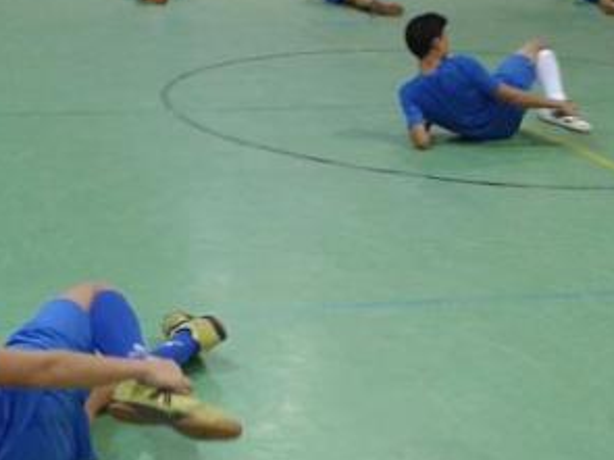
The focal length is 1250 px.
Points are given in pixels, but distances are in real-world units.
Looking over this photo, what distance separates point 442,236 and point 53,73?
12.6ft

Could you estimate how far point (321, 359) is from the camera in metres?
4.37

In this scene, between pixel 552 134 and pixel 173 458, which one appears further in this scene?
pixel 552 134

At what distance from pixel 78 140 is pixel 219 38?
331 centimetres

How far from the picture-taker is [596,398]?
4219 millimetres

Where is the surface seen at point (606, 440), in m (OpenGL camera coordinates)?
(0.91, -0.64, -3.95)

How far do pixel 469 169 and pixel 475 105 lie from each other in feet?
1.74

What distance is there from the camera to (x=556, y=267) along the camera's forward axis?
5388 mm

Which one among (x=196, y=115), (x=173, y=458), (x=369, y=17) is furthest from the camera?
(x=369, y=17)

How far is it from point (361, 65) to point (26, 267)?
4.78 metres

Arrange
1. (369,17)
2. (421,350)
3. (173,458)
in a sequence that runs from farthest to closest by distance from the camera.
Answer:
(369,17) → (421,350) → (173,458)

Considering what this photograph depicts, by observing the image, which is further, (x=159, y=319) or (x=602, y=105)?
(x=602, y=105)

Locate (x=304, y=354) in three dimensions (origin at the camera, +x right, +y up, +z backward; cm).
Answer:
(-1, -43, -439)

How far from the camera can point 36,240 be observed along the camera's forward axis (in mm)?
5315

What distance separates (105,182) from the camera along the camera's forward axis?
6185 millimetres

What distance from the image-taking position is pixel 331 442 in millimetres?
3824

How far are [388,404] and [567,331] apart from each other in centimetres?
97

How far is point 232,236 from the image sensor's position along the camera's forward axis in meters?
5.52

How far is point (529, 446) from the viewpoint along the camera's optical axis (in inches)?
153

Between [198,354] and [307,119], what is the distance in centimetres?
355

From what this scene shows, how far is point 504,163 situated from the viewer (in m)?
6.93

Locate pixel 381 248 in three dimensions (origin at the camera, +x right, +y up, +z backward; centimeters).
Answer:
(32, -8, -549)

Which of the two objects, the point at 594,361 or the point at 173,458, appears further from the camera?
the point at 594,361
